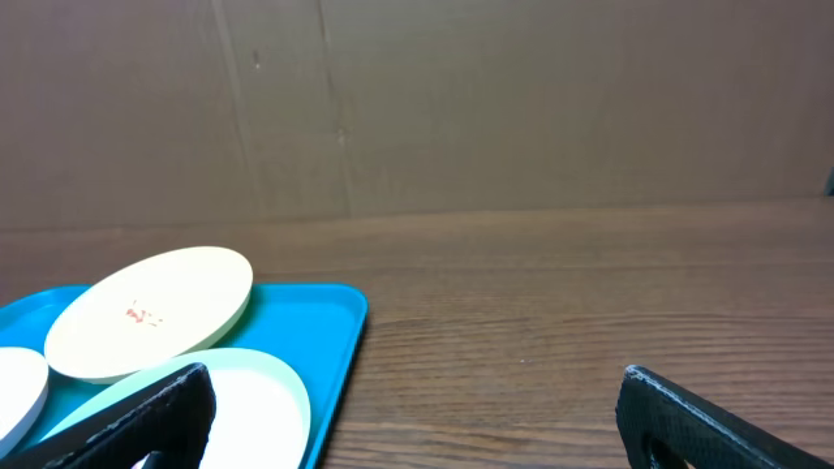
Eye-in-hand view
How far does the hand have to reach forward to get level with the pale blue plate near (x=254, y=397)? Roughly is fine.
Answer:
In the pointing direction, the distance still to close between the jaws and the pale blue plate near (x=254, y=397) is 7 in.
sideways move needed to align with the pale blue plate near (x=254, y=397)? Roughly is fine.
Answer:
The side-to-side move that centers the gripper on the pale blue plate near (x=254, y=397) is 5 in to the left.
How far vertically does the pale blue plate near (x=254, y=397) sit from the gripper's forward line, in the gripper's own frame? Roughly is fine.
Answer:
According to the wrist camera, the pale blue plate near (x=254, y=397) sits relative to the claw's center line at 7 in down.
